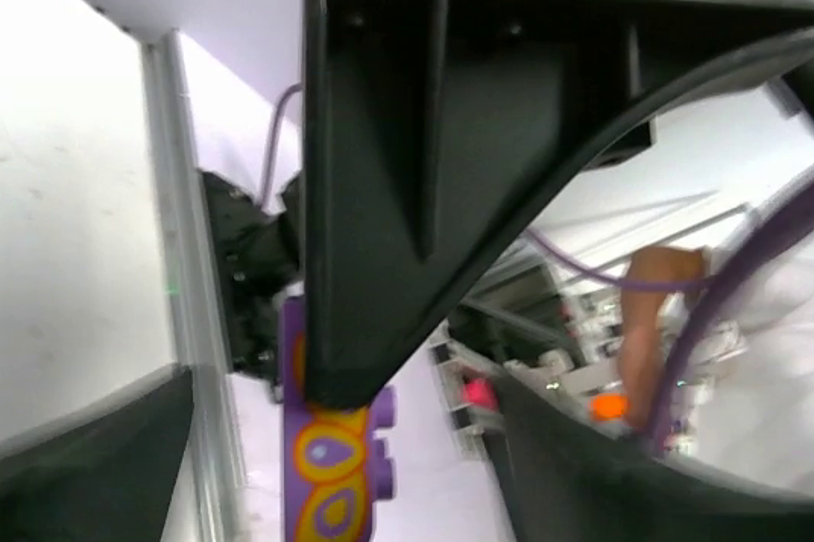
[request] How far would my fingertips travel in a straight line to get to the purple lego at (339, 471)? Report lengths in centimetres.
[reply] 3.1
